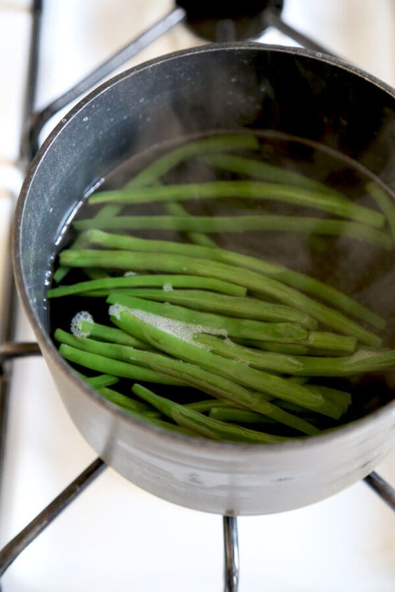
From the green bean near (223, 273) to the stove grate bar near (103, 74) it is 10.9 cm.
Along the camera's viewing axis, the green bean near (223, 273) is 39.9 cm out.
The additional distance from the camera to the stove grate bar near (103, 74), beyond the spot at (160, 374), is 5.9 cm.
The distance between the lens and the spot at (209, 297) is 39.4 cm.
The scene depth at the spot at (173, 191) is 42.7 cm.
The z-distance from the camera to the spot at (54, 462) is 40.4 cm.
A string stretched from the spot at (54, 462) to the spot at (209, 297) would measure 9.1 cm.
